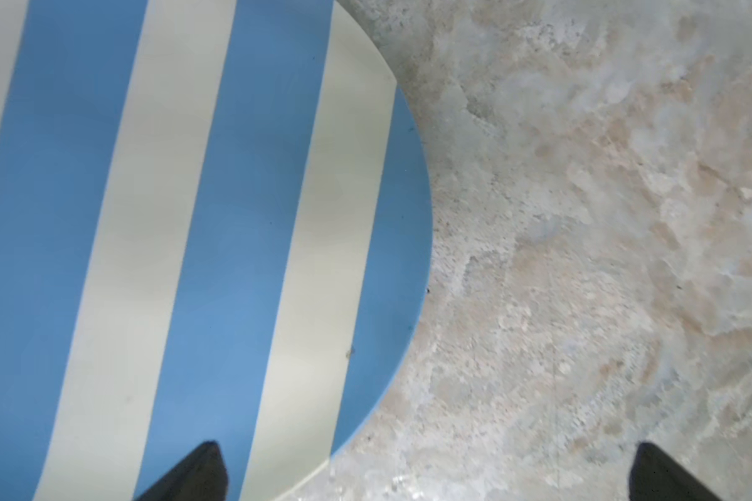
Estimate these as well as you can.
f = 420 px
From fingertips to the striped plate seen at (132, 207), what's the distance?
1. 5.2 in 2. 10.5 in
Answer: 1. 5.2 in
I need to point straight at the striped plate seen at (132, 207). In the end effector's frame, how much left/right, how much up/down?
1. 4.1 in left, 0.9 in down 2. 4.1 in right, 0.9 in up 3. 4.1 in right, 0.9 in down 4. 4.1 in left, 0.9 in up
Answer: 4. 4.1 in left, 0.9 in up
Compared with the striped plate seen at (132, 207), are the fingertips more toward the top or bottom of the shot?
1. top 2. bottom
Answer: 2. bottom
